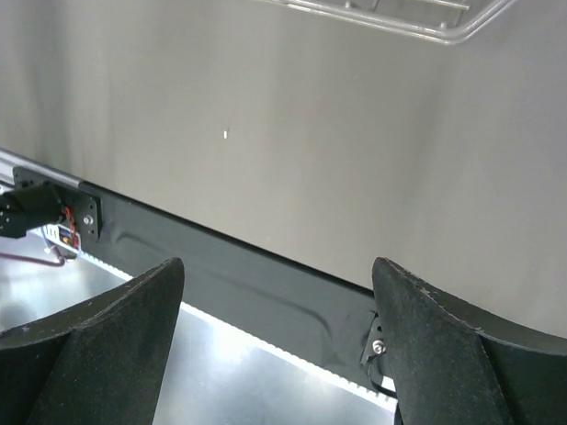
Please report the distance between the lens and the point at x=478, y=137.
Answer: Approximately 28.8 centimeters.
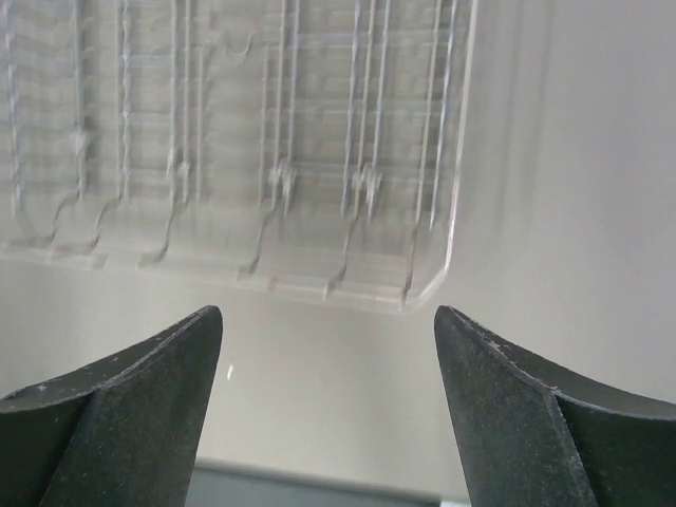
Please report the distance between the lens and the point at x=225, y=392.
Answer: Approximately 47.0 centimeters.
